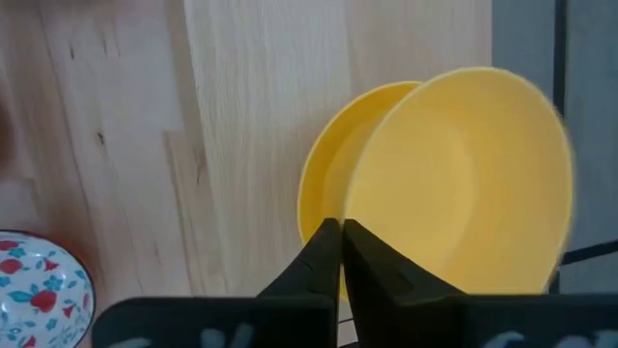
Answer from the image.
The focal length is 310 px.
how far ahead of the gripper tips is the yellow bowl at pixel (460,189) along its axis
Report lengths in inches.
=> 1.6 in ahead.
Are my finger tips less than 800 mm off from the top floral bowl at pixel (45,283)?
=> yes
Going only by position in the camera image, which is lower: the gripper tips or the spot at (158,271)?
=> The spot at (158,271) is lower in the camera image.
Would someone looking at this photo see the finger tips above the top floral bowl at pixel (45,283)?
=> Yes.
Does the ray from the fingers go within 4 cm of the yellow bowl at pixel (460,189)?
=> no
